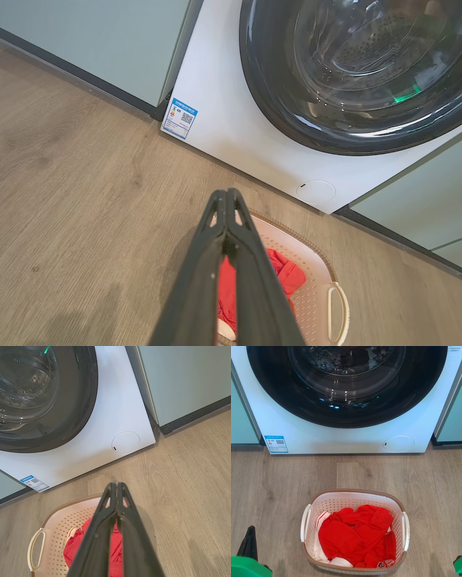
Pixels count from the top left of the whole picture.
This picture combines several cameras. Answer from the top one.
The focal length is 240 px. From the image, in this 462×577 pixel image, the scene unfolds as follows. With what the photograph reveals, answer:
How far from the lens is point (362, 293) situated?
2.268 ft

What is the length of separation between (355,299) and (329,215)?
269 millimetres

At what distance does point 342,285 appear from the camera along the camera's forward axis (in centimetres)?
67.6

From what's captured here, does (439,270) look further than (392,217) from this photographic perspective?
Yes

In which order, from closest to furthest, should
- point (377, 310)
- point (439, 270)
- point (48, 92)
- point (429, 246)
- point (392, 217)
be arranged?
point (48, 92) → point (377, 310) → point (392, 217) → point (429, 246) → point (439, 270)

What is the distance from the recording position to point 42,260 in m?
0.40

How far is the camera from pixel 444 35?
37.5 cm

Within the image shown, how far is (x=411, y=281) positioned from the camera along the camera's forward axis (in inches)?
32.70

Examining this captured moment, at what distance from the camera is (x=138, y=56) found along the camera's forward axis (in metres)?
0.52

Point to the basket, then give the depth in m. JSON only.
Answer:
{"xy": [310, 250], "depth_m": 0.495}

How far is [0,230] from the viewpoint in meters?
0.40

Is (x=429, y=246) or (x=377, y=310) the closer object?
(x=377, y=310)

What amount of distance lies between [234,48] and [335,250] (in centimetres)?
65.4

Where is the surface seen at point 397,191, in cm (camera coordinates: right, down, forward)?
(47.8, 5.3, 66.6)

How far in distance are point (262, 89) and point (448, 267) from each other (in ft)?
3.62

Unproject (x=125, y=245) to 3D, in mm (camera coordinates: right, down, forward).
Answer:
(-212, 146, 477)

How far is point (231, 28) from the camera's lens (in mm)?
432

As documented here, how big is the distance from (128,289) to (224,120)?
415 millimetres
